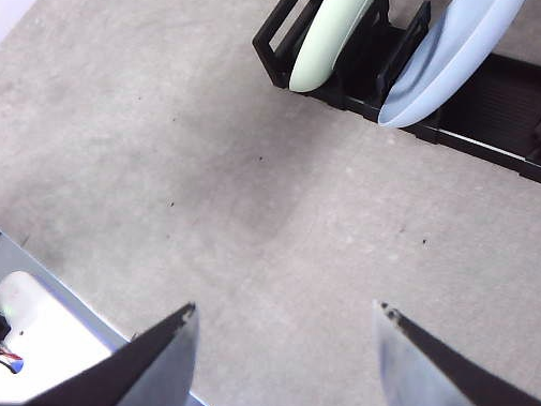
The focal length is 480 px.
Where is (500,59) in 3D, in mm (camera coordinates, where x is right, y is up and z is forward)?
(242, 151, 505)

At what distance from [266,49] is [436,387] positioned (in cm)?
51.3

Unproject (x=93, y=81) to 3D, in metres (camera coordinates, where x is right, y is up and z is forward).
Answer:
(-0.254, 0.174, 0.720)

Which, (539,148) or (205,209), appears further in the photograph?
(205,209)

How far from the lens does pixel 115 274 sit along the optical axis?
1.894 feet

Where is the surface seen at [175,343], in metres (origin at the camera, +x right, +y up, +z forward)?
(-0.021, -0.030, 0.105)

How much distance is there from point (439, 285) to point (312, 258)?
131 mm

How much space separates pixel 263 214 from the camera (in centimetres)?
54.7

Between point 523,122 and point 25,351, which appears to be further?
point 25,351

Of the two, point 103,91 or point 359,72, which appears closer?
point 359,72

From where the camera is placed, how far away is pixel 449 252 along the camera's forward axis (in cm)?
46.4

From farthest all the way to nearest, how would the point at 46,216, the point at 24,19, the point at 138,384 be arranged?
the point at 24,19, the point at 46,216, the point at 138,384

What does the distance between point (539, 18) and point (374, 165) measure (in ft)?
0.808

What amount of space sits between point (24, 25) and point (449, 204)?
737mm

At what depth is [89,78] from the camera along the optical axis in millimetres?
726

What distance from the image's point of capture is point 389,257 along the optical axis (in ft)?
1.577

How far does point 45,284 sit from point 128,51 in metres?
0.346

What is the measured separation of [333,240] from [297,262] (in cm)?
4.6

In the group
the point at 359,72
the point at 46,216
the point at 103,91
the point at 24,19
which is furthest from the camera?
the point at 24,19

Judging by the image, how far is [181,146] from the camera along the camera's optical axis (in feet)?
2.044

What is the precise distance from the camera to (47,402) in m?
0.079

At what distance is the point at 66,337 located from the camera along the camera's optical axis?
568 mm

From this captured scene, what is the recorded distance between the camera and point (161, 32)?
71.8 cm
